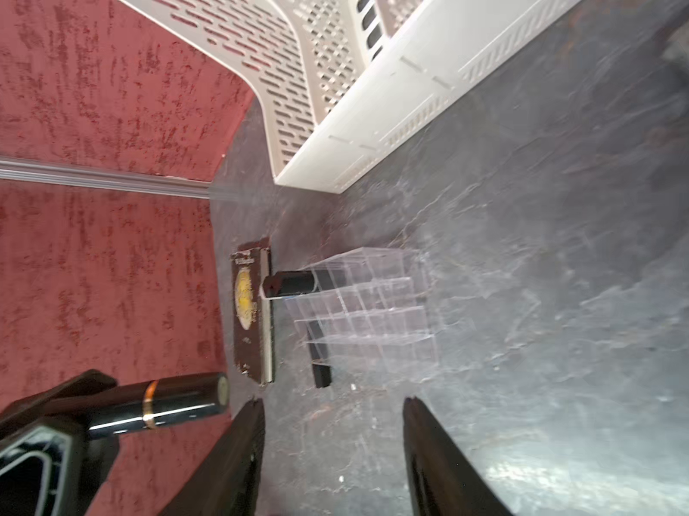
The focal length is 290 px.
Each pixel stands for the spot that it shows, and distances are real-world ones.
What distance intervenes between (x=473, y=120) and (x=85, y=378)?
0.290 metres

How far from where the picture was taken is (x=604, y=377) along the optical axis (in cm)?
17.7

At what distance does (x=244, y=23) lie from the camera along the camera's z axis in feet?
1.075

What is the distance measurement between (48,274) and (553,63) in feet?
2.796

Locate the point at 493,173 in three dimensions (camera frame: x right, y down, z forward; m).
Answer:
(0.109, -0.058, 0.220)

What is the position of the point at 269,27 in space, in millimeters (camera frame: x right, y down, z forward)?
(-95, -269, 353)

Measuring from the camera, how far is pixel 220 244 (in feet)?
2.312

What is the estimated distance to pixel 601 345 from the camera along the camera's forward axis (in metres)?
0.178

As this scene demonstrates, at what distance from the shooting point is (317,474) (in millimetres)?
400

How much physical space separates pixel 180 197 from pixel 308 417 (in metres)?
0.668

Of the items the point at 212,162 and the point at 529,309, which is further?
the point at 212,162

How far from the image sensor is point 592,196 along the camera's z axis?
0.179 m

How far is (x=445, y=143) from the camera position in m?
0.247

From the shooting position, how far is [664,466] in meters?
0.161

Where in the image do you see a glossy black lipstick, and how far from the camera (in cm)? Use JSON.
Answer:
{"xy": [171, 404], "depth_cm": 12.6}

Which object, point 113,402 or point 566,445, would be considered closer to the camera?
point 113,402

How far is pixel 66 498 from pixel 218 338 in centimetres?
66.5

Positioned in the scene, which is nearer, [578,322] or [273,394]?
[578,322]
